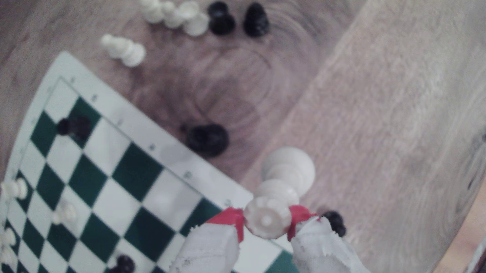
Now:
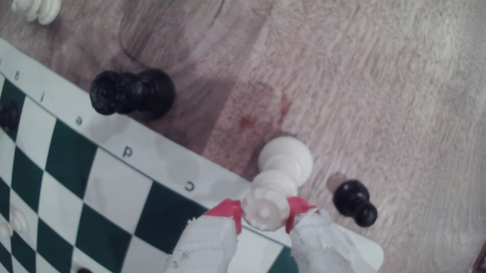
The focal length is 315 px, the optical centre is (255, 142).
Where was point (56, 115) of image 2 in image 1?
[131, 138]
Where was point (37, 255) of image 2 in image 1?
[78, 241]
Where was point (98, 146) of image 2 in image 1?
[165, 167]
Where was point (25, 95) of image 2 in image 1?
[101, 116]
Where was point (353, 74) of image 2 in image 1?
[343, 145]
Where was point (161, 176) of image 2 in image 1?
[209, 194]
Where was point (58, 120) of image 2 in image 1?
[132, 142]
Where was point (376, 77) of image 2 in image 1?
[357, 148]
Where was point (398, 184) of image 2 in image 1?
[365, 218]
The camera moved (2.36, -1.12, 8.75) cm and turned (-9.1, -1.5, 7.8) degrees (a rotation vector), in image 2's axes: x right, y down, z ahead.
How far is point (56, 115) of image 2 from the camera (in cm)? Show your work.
Same point in image 1: (131, 138)
Lens distortion: too large to triangulate
Depth by eye ≈ 15.3 cm
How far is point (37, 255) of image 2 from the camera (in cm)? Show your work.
Same point in image 1: (78, 241)
Lens distortion: too large to triangulate
Depth by eye ≈ 16.6 cm
